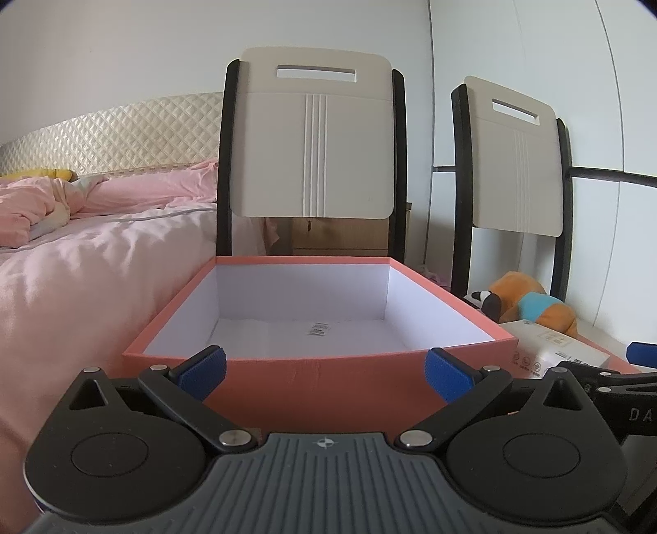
**farther from camera: the bear than the point at (344, 176)? True or false? If something is missing from the image, reply 'none'.**
False

**Point to the open pink box, then give the depth in centimeters. If something is missing from the image, reply 'none'.**
(312, 371), 19 cm

